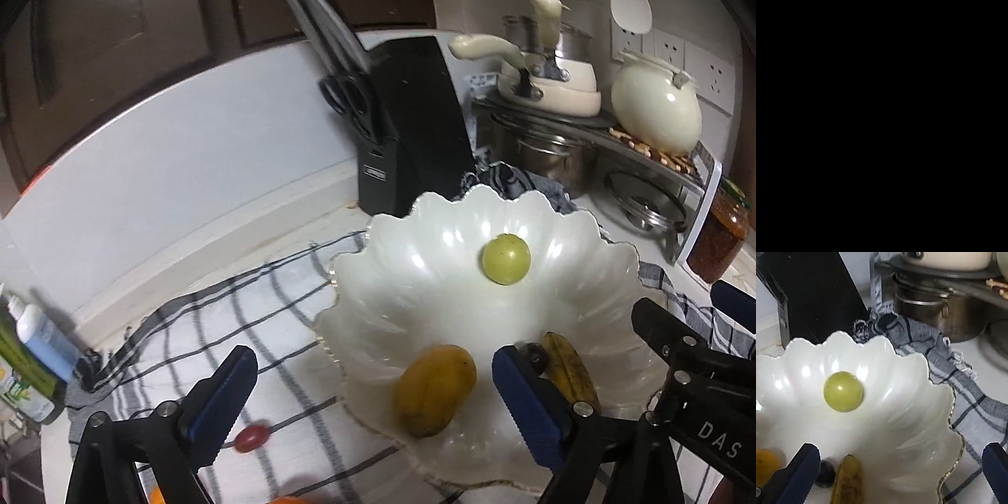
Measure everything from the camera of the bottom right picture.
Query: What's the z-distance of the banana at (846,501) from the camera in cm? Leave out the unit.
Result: 16.7
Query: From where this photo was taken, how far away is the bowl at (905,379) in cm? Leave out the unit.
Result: 27.3
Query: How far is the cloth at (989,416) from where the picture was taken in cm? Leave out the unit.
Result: 27.6
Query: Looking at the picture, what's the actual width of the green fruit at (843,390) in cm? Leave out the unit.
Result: 5.1
